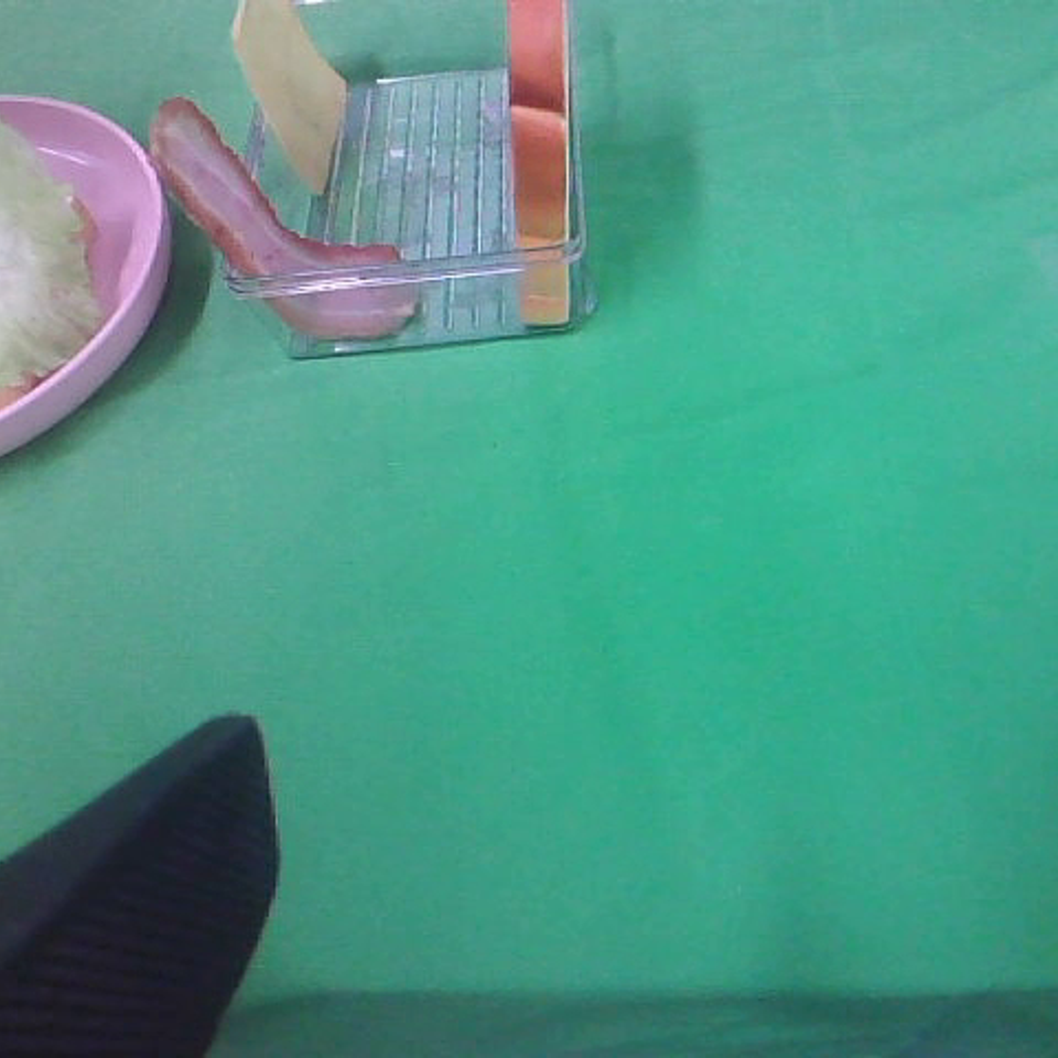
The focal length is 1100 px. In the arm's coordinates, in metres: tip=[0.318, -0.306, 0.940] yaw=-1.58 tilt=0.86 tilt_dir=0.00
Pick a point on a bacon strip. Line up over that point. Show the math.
Bacon strip: at (214, 186)
Spot straight below the gripper: (643, 962)
Gap right in the image ≈ -0.149 m
Gap up in the image ≈ 0.251 m
Image right, in the arm's axes = (cos(yaw), sin(yaw)) = (cos(-1.58), sin(-1.58)) = (-0.009, -1.000)
Image up, in the arm's axes = (-sin(yaw), cos(yaw)) = (1.000, -0.009)
Move = gap right * image right + gap up * image up = -0.149 * (-0.009, -1.000) + 0.251 * (1.000, -0.009) = (0.252, 0.147) m
Goal = tip + move = (0.318, -0.306) + (0.252, 0.147) = (0.570, -0.159) m
Distance to move = sqrt(0.252^2 + 0.147^2) = 0.292 m
Lined up to begin with (within 0.02 m)? 0.292 >= 0.02, so no
